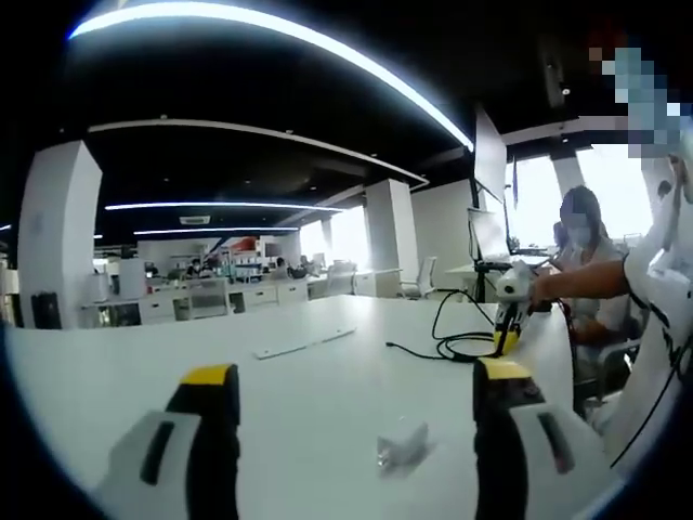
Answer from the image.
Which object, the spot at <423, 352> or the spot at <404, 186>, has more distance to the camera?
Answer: The spot at <404, 186>, by depth.
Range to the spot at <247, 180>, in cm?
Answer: It's roughly 401 centimeters from the lens.
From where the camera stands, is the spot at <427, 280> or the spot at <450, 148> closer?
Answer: Should be the spot at <427, 280>.
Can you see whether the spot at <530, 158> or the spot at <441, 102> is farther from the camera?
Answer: The spot at <530, 158> is more distant.
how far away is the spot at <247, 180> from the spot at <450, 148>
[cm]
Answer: roughly 405 centimeters
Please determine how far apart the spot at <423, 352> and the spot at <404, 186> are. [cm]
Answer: About 490 centimeters apart.
